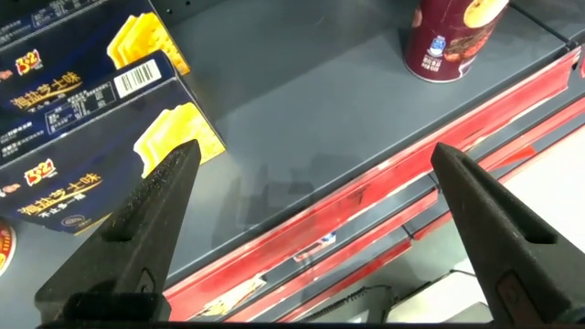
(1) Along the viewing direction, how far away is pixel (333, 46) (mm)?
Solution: It's roughly 320 millimetres from the lens.
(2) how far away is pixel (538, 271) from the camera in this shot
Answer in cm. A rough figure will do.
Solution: About 7 centimetres from the camera.
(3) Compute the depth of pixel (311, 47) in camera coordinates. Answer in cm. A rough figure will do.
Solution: 32 centimetres, roughly.
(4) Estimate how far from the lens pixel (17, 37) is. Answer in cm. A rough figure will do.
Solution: It's roughly 23 centimetres from the lens.
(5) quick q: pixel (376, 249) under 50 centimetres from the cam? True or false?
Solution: False
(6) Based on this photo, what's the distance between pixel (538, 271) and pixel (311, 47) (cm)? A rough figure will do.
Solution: I'd say 30 centimetres.
